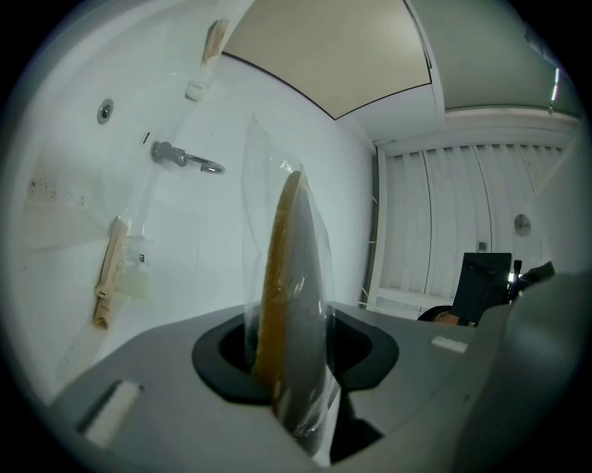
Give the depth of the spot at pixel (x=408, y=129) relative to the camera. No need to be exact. 119 centimeters
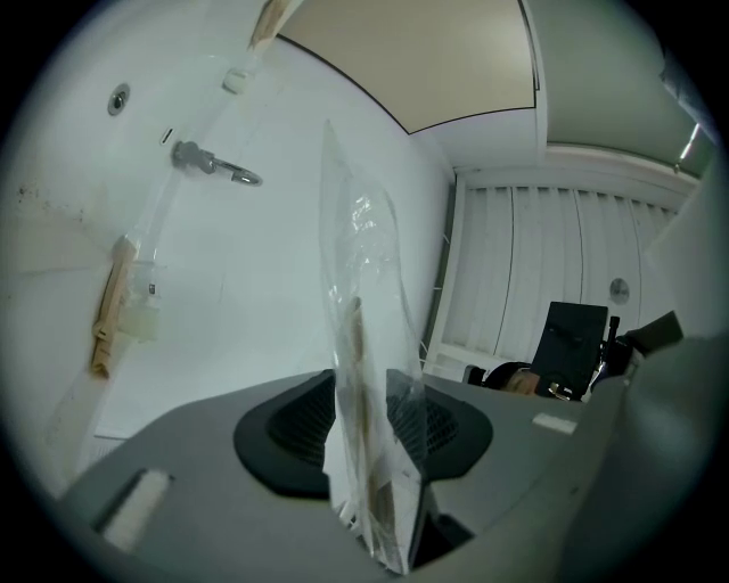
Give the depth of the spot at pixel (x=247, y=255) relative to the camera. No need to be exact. 48 centimeters
